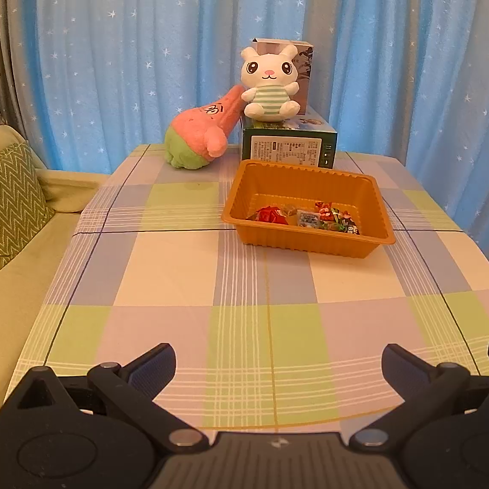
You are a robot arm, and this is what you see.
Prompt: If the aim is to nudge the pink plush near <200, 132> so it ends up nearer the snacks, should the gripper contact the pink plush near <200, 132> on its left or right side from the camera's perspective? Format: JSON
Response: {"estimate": "left"}

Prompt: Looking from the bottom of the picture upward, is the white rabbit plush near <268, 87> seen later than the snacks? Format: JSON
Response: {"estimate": "yes"}

